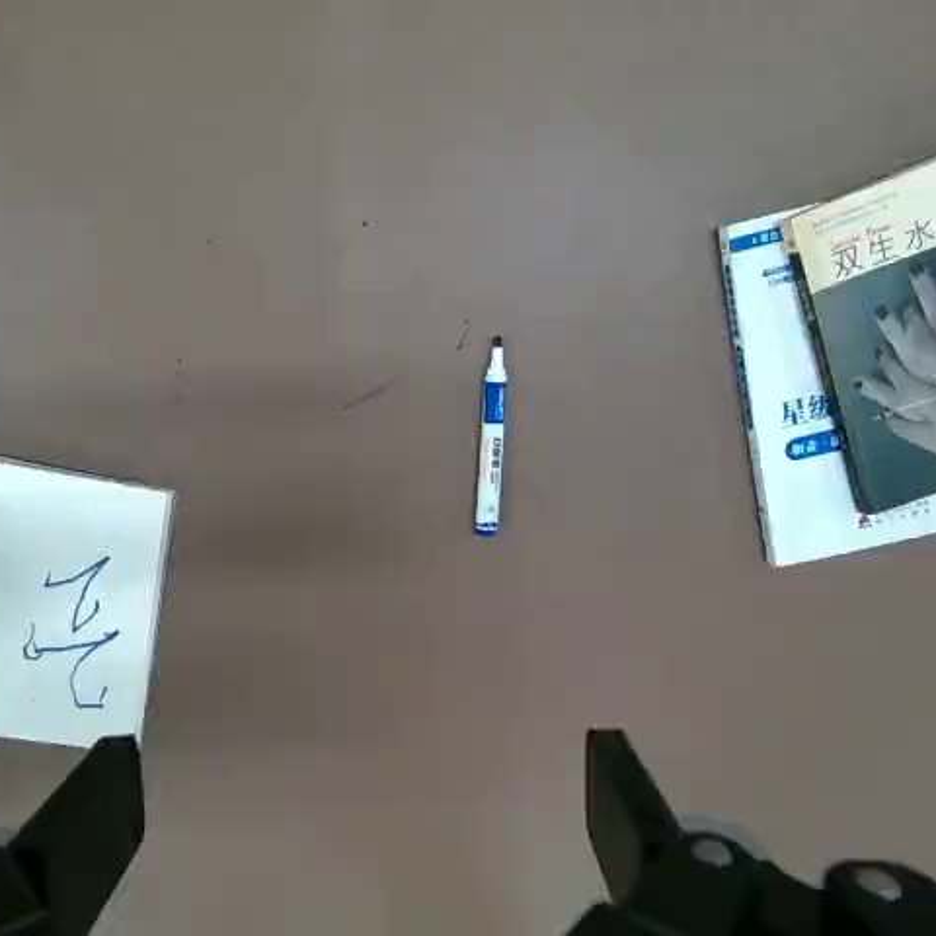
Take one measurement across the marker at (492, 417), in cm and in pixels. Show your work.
Actual size ≈ 13.6 cm
Endpoints: (486, 535), (497, 336)
Size in the image = √((497 - 486)² + (535 - 336)²) = 199 px
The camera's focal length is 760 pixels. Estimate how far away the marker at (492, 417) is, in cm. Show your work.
Depth = focal length · actual size / size in the image = 760 · 13.6 / 199 = 51.9 cm
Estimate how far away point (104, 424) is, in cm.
52.5
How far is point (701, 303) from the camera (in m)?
0.50
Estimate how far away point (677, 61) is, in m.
0.47
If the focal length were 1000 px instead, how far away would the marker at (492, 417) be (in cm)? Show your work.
Depth = focal length · actual size / size in the image = 1000 · 13.6 / 199 = 68.3 cm
